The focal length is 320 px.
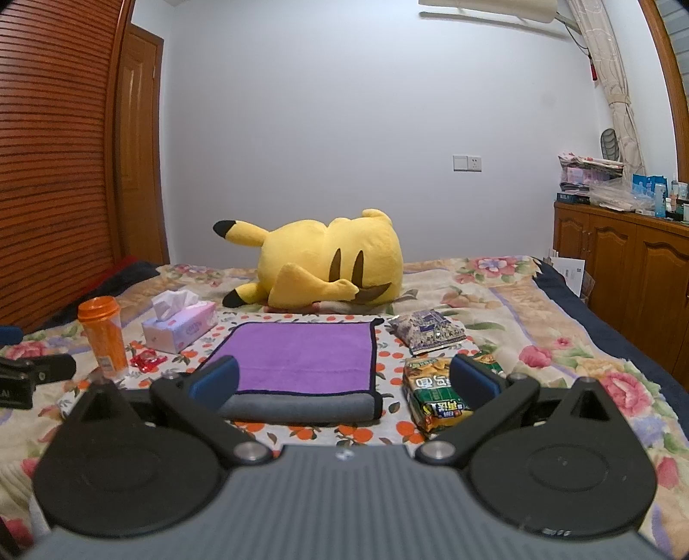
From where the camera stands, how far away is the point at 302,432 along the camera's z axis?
35.5 cm

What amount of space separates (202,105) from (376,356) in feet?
6.656

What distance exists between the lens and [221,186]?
6.140ft

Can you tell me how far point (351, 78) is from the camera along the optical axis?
5.287ft

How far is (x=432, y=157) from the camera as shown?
1696 mm

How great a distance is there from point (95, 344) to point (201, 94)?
1.954m

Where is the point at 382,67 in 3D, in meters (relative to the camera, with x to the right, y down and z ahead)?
(0.214, -1.264, 1.573)

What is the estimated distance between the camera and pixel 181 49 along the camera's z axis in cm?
161.1

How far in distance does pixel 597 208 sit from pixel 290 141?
1738 mm

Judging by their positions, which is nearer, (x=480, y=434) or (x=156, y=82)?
(x=480, y=434)

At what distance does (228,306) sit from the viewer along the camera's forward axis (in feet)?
2.823

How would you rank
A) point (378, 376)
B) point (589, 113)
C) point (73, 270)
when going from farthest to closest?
point (589, 113), point (73, 270), point (378, 376)

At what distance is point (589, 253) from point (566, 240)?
10.59 inches

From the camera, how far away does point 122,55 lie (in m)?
0.760

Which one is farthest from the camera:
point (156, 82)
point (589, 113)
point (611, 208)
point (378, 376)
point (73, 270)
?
point (156, 82)

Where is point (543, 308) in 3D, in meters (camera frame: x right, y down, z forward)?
(0.518, 0.070, 0.723)

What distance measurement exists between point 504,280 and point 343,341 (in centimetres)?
64.0

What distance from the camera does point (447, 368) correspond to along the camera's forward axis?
41.7 centimetres

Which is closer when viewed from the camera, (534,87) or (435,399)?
(435,399)

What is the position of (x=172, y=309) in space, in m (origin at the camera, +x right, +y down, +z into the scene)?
(-0.344, 0.056, 0.568)

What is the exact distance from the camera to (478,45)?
4.751 feet

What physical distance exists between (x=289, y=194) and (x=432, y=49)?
50.29 inches

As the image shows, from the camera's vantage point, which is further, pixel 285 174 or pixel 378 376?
pixel 285 174
